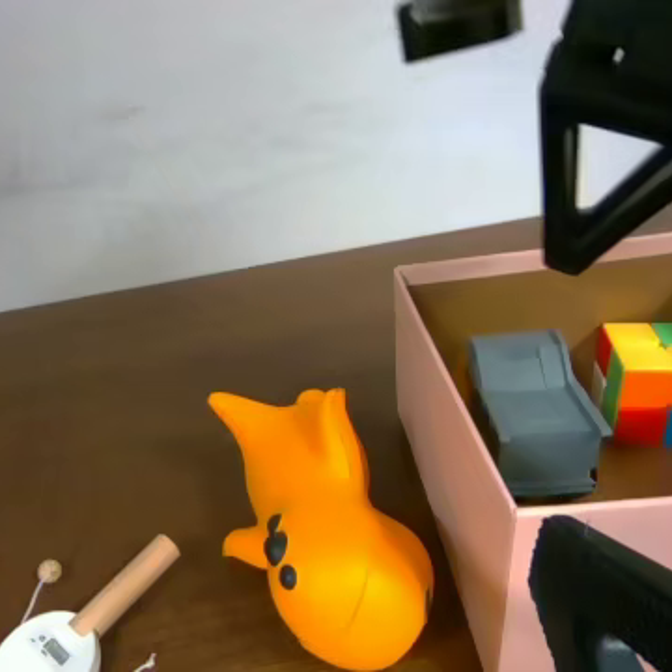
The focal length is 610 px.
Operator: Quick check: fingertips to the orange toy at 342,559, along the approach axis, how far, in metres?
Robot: 0.094
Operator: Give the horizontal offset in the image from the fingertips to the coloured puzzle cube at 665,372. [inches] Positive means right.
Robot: 8.4
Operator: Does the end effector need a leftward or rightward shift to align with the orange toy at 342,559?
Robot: right
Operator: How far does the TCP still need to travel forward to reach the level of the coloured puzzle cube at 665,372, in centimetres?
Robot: 19.7
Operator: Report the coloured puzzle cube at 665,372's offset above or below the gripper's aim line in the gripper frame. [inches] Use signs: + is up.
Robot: -3.1
